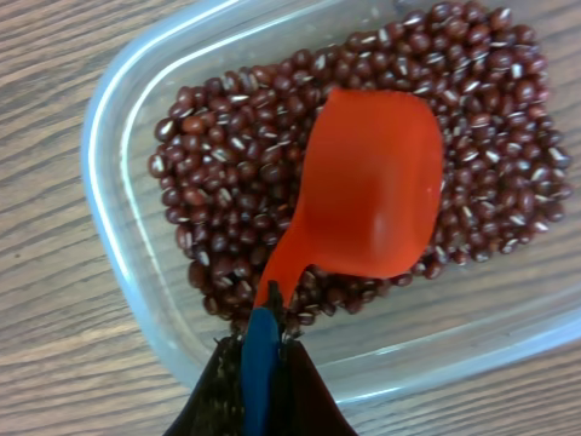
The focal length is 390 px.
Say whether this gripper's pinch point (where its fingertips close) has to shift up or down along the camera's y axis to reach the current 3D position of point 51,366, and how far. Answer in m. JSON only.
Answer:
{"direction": "down", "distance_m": 0.040}

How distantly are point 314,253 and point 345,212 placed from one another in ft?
0.053

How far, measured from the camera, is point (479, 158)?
0.457ft

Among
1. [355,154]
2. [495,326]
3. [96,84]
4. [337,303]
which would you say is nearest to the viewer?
[355,154]

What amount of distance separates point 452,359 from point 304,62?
0.154 metres

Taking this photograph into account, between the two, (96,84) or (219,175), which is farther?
(96,84)

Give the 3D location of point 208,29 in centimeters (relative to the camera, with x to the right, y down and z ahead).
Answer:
(-3.4, -7.9, 16.3)

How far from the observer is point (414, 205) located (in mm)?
118

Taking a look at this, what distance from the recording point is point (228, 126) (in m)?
0.127

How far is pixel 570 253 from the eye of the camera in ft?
0.605

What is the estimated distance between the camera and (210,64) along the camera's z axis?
166mm

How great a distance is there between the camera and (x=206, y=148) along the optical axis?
0.125 metres

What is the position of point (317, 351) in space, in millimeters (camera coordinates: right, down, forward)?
(13, 65, 191)

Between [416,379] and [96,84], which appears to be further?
[416,379]

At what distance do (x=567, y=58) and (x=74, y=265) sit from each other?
236 mm

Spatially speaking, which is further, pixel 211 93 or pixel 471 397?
pixel 471 397

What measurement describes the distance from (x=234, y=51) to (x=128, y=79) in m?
0.047

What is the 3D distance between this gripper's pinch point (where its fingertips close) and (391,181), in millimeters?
58

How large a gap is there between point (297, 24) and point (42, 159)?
0.127 m

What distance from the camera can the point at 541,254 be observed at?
0.604 ft

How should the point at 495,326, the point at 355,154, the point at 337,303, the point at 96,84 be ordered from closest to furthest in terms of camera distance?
the point at 355,154
the point at 337,303
the point at 96,84
the point at 495,326

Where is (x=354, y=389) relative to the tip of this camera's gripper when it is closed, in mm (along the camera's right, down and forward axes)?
(35, 50, 100)

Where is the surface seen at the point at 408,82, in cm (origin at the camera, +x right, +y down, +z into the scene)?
(4.0, -4.5, 13.3)

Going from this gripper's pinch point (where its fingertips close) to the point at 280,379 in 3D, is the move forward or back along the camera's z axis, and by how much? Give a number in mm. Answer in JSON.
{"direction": "back", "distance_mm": 17}

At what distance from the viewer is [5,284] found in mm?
181

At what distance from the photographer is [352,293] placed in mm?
144

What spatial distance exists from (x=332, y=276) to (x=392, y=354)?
0.075 m
